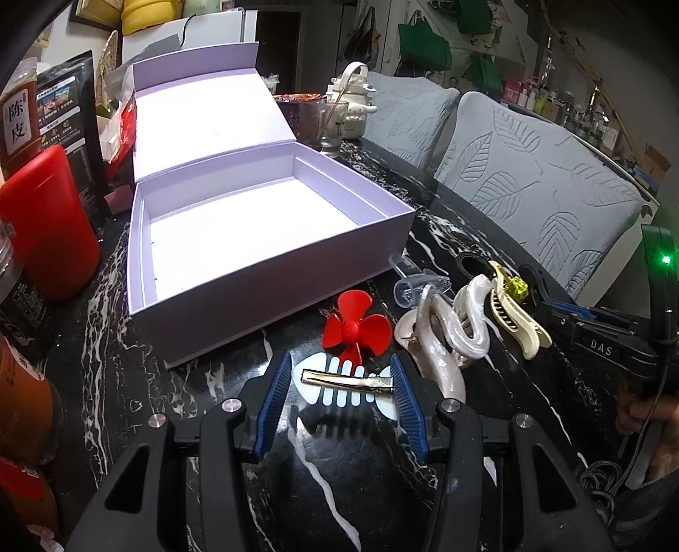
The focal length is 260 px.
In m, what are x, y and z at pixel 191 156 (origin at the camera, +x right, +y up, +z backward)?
(-0.180, 0.161, -0.254)

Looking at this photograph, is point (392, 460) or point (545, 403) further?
point (545, 403)

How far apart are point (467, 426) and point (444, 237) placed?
0.866 feet

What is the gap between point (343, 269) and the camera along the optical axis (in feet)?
0.643

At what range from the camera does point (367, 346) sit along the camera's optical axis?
157 mm

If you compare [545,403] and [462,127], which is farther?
[462,127]

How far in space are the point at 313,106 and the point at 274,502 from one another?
482 mm

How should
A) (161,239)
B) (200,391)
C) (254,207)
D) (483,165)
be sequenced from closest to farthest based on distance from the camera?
(200,391) → (161,239) → (254,207) → (483,165)

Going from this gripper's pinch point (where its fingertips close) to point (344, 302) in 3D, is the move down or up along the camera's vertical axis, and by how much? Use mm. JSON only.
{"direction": "up", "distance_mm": 25}

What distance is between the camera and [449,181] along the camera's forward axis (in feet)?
1.625

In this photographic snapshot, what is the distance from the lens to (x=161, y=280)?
0.646 feet

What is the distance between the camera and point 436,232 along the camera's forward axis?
0.965 ft

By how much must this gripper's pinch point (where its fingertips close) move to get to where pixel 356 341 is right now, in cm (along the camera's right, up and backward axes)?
(1.2, 0.2, -2.7)

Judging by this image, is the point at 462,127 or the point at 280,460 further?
the point at 462,127

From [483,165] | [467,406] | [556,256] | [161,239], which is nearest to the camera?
[467,406]

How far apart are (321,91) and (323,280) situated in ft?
11.271

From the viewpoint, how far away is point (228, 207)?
11.16 inches

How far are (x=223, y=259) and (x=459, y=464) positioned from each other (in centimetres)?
23.2

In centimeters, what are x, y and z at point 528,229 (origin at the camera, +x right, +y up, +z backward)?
(36.2, 10.9, -39.0)

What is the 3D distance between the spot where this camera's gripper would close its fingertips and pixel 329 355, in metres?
0.045

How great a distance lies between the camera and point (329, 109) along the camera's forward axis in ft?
1.164

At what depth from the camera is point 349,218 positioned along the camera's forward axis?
11.18 inches

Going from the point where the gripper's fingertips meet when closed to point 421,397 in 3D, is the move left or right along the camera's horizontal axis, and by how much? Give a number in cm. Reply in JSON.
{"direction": "right", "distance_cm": 3.0}

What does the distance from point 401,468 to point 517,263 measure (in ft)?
0.927

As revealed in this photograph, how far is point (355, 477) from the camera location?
0.118 m

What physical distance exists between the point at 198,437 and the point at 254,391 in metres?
0.028

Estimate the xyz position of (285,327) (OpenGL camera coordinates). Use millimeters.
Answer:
(-38, -29, -185)
